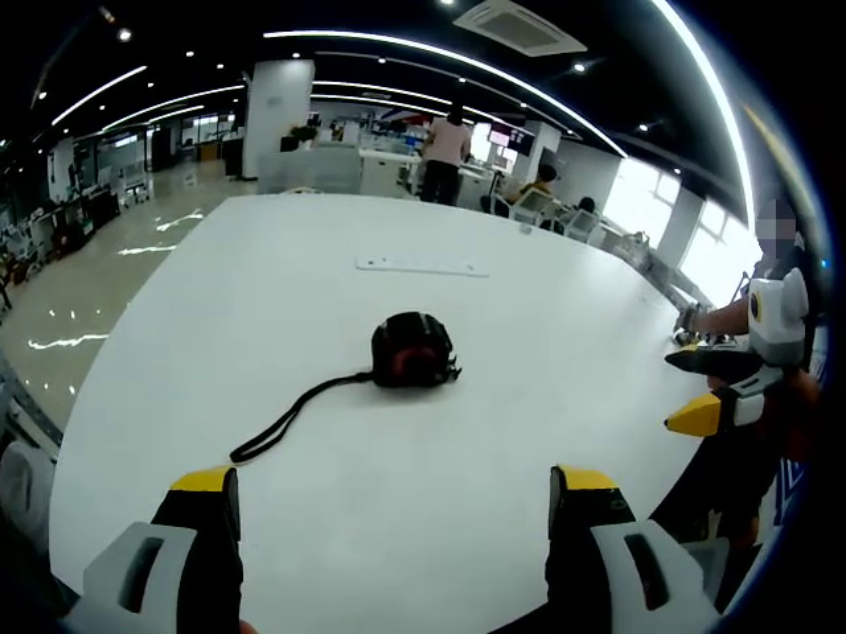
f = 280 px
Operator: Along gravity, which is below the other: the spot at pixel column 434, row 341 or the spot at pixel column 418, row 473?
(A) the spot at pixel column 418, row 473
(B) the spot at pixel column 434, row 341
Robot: A
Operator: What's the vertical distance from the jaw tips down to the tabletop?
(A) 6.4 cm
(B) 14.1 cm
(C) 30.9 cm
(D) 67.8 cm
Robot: B
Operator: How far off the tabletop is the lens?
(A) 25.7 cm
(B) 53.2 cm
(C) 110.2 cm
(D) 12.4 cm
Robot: A
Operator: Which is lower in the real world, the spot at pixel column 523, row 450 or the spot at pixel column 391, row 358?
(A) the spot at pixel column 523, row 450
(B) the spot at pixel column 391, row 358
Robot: A
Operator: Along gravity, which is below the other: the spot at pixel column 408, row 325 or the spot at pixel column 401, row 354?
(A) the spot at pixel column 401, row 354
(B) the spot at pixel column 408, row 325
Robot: A
